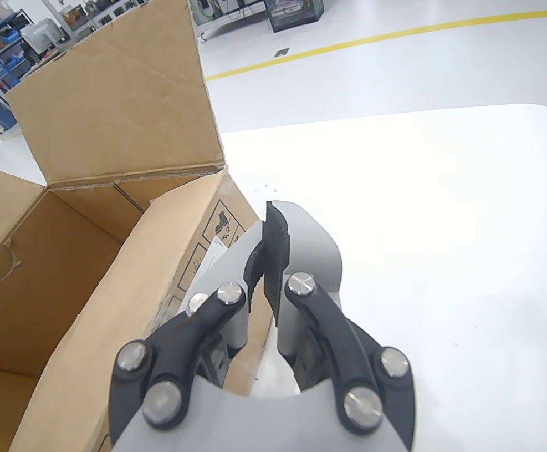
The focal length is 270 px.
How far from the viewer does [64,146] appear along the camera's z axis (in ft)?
0.902

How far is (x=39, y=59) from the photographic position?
3.991m

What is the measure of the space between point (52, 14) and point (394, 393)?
624.0cm

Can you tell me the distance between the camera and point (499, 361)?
203 millimetres

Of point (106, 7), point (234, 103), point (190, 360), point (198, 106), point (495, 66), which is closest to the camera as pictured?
point (190, 360)

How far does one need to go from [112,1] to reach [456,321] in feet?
18.320

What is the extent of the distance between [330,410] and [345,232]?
0.900 feet

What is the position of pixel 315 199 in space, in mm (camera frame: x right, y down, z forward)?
(55, -36, 368)

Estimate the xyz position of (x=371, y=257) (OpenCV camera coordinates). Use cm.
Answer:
(10.5, 3.4, 29.3)

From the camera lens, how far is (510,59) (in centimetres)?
122.1

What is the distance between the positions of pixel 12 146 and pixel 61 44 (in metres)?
1.848

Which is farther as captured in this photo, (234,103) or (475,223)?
(234,103)

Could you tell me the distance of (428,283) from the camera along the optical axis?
10.10 inches

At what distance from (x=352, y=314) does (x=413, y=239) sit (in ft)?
0.344

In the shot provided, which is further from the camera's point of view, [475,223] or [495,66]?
[495,66]

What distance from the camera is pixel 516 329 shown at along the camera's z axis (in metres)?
0.210

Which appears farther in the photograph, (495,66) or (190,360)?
(495,66)

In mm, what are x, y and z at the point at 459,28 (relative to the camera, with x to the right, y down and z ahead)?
(1129, -1196, 1504)

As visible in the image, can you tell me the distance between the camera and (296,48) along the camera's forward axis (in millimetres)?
2100

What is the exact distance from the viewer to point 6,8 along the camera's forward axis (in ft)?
13.247

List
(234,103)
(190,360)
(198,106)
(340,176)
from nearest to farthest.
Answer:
(190,360), (198,106), (340,176), (234,103)

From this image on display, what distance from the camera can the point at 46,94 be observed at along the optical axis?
0.826ft

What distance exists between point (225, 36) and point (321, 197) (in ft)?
11.176
